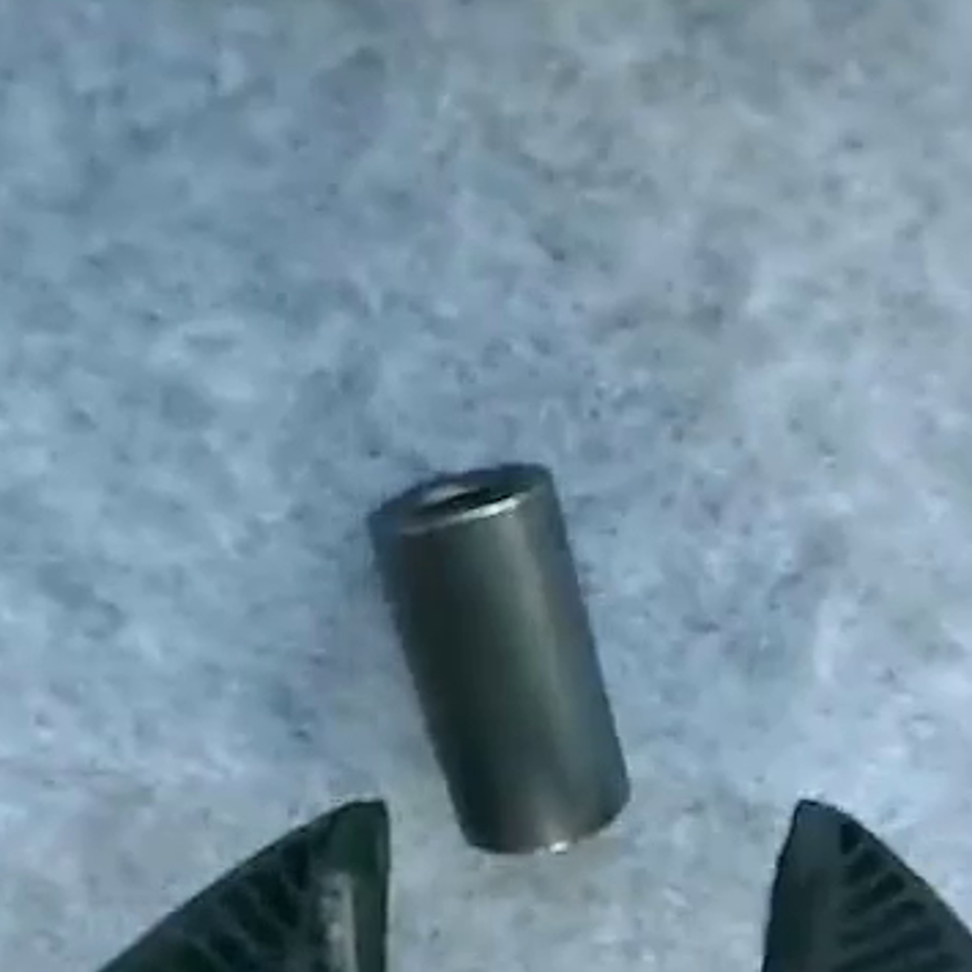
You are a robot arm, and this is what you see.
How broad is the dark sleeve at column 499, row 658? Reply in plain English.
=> The dark sleeve at column 499, row 658 has a width of 0.7 inches.
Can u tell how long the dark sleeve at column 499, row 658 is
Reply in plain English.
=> The real-world length of the dark sleeve at column 499, row 658 comes to approximately 1.5 inches.
